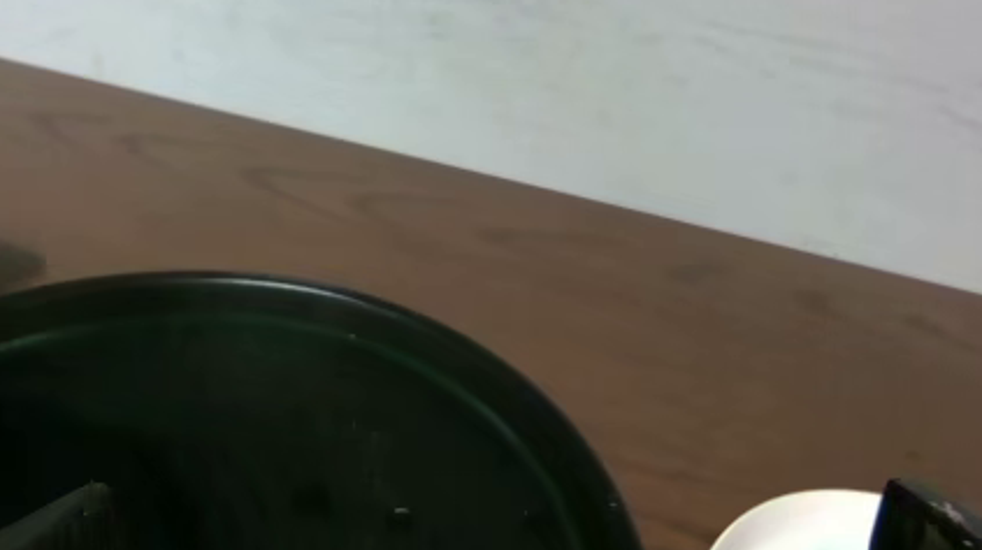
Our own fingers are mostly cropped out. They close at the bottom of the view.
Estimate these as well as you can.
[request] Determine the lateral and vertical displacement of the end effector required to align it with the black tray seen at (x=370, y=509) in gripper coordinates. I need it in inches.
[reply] Left by 2.0 in, down by 6.0 in
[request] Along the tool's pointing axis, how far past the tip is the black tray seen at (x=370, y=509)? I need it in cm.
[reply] 17.6 cm
